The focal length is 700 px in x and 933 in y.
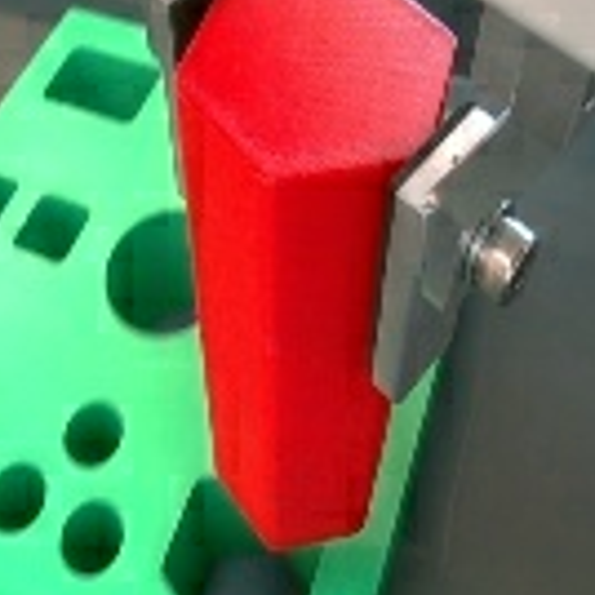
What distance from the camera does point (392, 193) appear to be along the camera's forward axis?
114 mm

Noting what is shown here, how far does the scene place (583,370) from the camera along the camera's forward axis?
31.8 centimetres

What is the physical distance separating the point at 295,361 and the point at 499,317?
0.220 metres

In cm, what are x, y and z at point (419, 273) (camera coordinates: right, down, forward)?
(1.9, -0.3, 11.3)

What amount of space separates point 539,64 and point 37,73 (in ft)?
1.024

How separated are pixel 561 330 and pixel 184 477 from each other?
0.190 m

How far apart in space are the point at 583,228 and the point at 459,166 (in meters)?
0.284

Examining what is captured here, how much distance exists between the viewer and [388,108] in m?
0.123

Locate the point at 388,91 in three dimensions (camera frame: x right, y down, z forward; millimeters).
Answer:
(16, -27, 125)

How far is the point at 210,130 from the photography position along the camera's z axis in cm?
12.1

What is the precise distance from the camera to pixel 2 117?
33.8 centimetres

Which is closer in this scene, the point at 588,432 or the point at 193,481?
the point at 193,481

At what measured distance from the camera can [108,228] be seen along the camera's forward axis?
0.299 metres

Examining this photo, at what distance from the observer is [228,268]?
0.133m

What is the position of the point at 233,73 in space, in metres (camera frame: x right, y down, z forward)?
(-0.012, -0.030, 0.127)

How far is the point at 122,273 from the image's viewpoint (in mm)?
302

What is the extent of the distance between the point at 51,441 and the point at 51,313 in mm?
47

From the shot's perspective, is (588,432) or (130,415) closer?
(130,415)

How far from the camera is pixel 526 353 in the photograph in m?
0.324

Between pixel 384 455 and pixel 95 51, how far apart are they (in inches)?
8.96

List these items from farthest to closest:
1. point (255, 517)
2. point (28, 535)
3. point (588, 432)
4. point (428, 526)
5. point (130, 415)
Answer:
point (588, 432) > point (428, 526) > point (130, 415) > point (28, 535) > point (255, 517)

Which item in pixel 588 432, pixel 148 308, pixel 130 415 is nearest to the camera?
pixel 130 415

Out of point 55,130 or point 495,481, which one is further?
point 55,130
